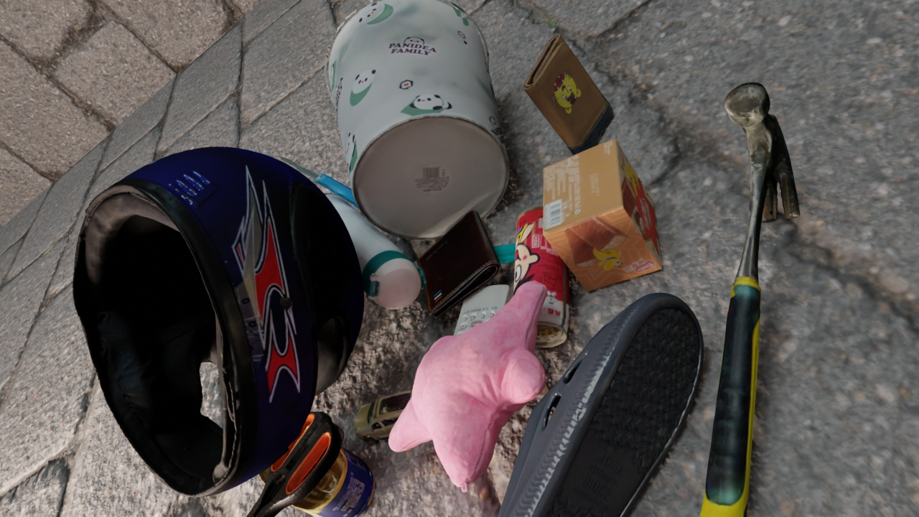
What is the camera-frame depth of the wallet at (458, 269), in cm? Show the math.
Edges: (475, 211), (433, 316)
Actual size across the view ≈ 12.9 cm
Size in pixels = sqrt((475 - 433)^2 + (316 - 211)^2) = 113 px
Focal length ≈ 660 px
Distance = focal length * actual size / size in pixels = 660 * 12.9 / 113 = 75.3 cm
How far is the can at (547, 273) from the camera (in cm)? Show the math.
Edges: (541, 207), (541, 348)
Actual size across the view ≈ 13.7 cm
Size in pixels = 348 - 207 = 141 px
Distance = focal length * actual size / size in pixels = 660 * 13.7 / 141 = 64.1 cm
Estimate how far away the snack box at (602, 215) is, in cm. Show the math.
Edges: (577, 153), (620, 282)
Actual size across the view ≈ 12.8 cm
Size in pixels = sqrt((620 - 577)^2 + (282 - 153)^2) = 136 px
Distance = focal length * actual size / size in pixels = 660 * 12.8 / 136 = 62.1 cm
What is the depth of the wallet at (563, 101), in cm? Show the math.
Edges: (539, 57), (599, 141)
Actual size across the view ≈ 11.9 cm
Size in pixels = sqrt((599 - 539)^2 + (141 - 57)^2) = 103 px
Distance = focal length * actual size / size in pixels = 660 * 11.9 / 103 = 76.3 cm
